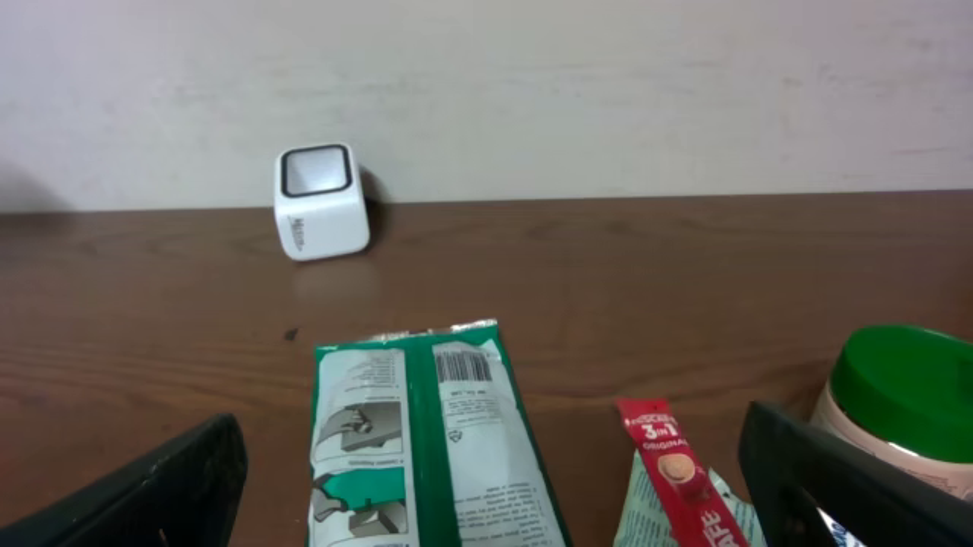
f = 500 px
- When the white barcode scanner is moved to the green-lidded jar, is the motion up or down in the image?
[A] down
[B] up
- [A] down
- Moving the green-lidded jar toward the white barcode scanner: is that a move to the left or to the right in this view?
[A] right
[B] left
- [B] left
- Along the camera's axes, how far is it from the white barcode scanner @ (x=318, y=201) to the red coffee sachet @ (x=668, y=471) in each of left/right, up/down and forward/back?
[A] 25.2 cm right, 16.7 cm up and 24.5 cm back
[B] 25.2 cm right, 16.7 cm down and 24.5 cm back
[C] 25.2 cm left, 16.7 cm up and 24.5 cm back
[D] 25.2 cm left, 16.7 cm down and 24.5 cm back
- [B] 25.2 cm right, 16.7 cm down and 24.5 cm back
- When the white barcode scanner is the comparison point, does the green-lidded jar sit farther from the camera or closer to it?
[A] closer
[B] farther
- [A] closer
